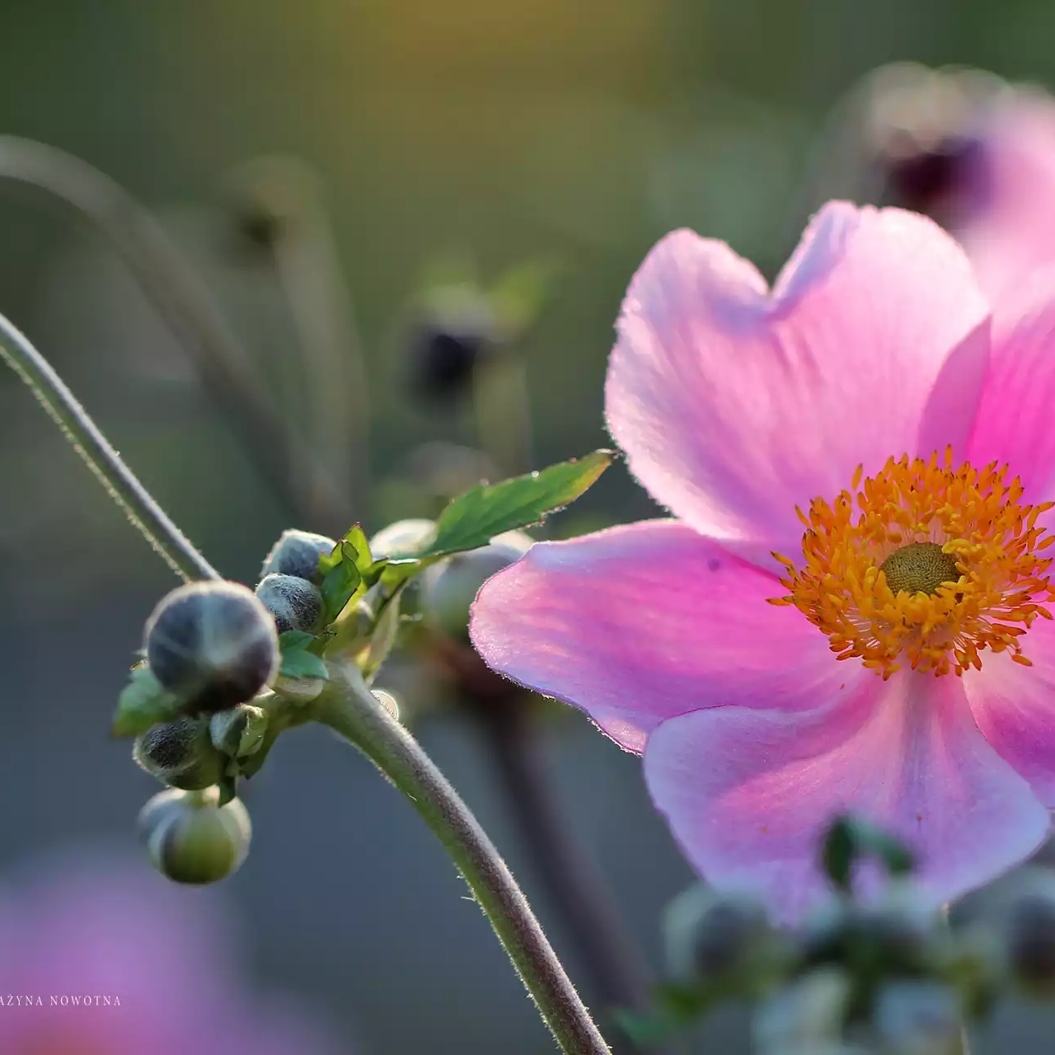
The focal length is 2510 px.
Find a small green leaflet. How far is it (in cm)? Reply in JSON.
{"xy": [513, 504], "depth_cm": 17.0}
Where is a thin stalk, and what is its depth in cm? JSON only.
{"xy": [316, 311], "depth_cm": 28.4}
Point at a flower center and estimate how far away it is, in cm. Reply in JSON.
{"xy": [924, 566], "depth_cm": 20.6}
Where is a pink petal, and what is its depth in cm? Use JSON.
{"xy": [834, 772], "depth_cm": 18.8}
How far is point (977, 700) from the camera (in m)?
0.20
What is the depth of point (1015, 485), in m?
0.20
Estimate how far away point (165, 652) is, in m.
0.15
